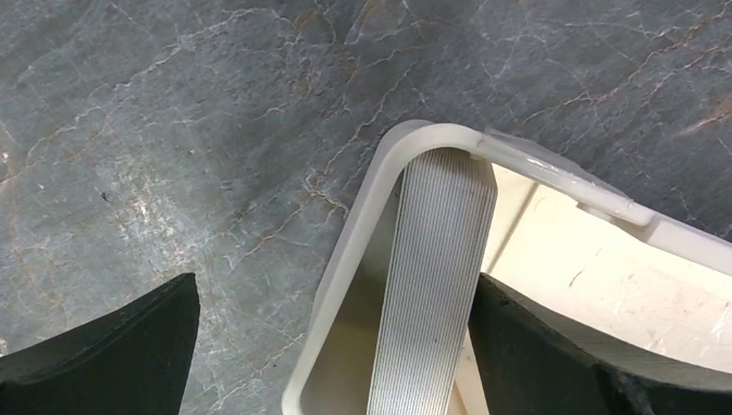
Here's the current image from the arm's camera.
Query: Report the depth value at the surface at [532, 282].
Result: The surface at [532, 282] sits about 19.1 cm away.
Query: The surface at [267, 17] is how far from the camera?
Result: Estimated at 15.1 cm.
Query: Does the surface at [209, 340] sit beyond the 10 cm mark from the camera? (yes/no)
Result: yes
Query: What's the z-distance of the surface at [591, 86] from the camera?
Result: Somewhere near 17.2 cm.
